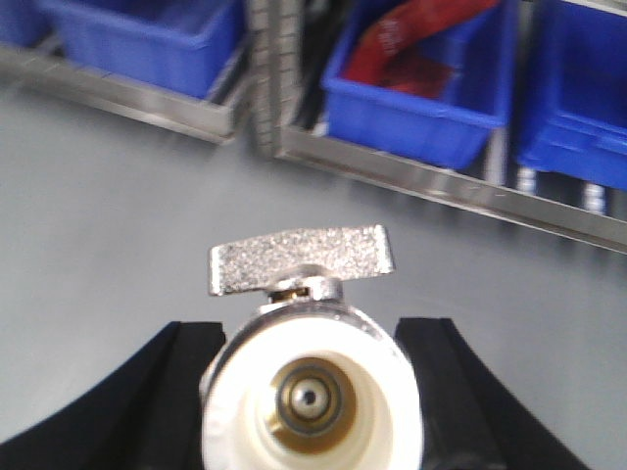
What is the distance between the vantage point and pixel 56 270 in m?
1.176

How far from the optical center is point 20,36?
136.2 cm

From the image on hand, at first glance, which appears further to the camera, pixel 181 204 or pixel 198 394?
pixel 181 204

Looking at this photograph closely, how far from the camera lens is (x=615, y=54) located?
1.319 meters

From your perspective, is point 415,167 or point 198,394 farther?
point 415,167

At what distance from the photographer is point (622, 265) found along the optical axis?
1102 mm

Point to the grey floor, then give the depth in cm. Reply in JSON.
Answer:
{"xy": [119, 196], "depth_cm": 127.2}

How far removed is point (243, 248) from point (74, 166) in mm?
1332

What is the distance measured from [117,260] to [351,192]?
2.079 feet

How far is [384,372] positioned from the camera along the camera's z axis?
0.098 meters

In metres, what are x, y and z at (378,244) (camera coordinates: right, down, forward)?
(0.022, 0.009, 0.140)

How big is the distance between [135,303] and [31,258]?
0.942 ft

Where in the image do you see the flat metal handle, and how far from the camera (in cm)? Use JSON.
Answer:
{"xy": [302, 258], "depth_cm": 12.2}

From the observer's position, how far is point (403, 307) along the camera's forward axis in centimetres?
118.8

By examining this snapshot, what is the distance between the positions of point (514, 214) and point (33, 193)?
1243 millimetres

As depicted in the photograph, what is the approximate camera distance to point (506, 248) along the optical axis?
127.2cm

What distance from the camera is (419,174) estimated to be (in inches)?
48.62

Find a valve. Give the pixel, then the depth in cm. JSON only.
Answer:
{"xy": [309, 363], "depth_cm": 10.2}

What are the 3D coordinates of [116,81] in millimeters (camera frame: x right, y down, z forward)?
(-491, -348, 1284)
